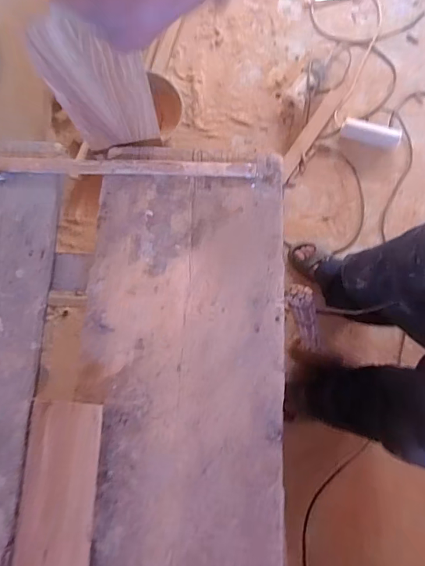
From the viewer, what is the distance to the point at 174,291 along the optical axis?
632mm

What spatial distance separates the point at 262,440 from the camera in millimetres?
606

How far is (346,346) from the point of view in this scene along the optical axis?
1.233 meters

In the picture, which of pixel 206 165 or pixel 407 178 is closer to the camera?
pixel 206 165

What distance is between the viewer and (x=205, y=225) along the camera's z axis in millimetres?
646

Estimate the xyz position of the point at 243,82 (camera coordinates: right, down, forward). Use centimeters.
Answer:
(11.5, -76.2, 144.4)

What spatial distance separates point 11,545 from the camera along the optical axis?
60.2 centimetres

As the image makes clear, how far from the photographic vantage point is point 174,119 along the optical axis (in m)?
1.406

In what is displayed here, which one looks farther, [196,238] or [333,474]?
[333,474]

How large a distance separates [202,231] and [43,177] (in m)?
0.280

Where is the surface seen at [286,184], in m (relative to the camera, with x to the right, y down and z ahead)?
(0.251, -0.345, 1.357)

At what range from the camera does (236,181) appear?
2.149 ft

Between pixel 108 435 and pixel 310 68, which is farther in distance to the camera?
pixel 310 68

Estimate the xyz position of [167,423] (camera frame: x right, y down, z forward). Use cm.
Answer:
(-6.3, 19.2, 61.2)

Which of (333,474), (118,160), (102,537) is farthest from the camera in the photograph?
(333,474)

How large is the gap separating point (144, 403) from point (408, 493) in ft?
3.337

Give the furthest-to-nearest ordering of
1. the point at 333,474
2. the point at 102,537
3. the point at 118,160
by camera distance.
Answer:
the point at 333,474 > the point at 118,160 > the point at 102,537

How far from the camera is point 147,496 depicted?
0.600 metres

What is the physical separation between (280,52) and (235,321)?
1287 mm

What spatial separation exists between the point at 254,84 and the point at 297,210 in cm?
52.0

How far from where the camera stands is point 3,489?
60.6 cm

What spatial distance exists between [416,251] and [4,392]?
0.635 meters

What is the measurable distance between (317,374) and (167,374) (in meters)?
0.723
